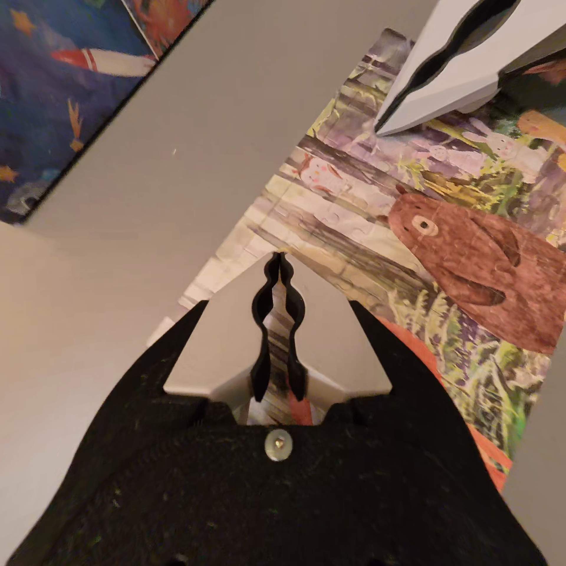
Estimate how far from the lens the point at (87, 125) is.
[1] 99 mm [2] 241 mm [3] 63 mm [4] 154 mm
4
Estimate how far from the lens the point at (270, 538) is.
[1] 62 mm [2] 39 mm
2
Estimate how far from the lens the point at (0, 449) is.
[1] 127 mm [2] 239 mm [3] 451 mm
1
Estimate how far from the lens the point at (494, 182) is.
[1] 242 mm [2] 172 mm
2
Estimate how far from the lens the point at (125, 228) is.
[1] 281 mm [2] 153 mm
2
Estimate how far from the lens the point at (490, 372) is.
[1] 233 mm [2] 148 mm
2
